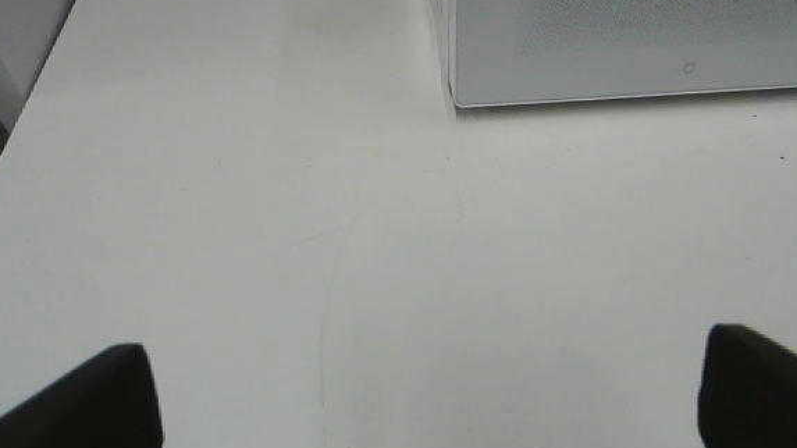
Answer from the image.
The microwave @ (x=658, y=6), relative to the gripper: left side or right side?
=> Right.
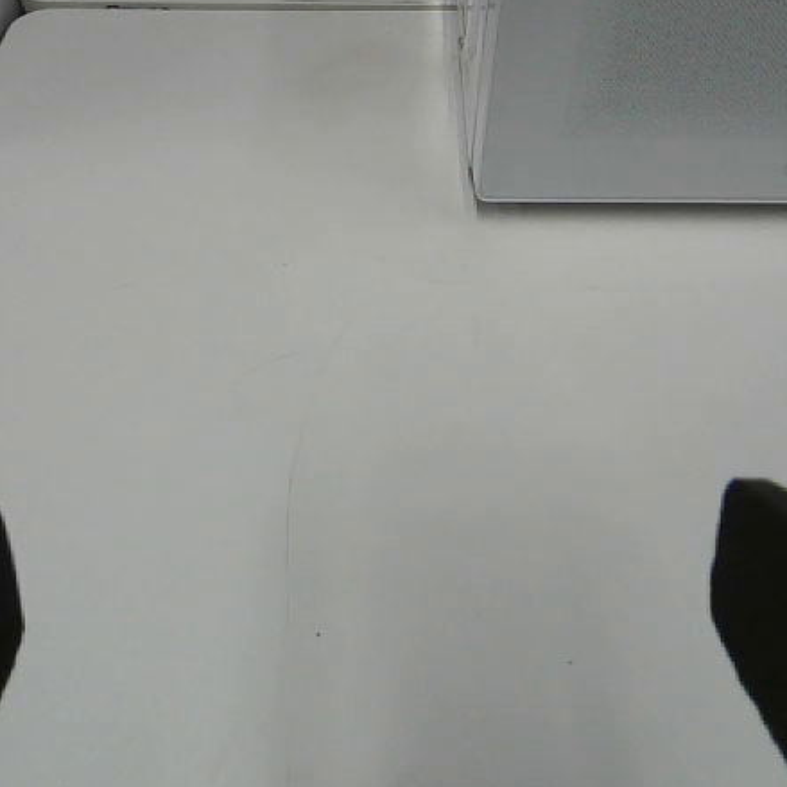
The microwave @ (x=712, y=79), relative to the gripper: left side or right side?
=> Right.
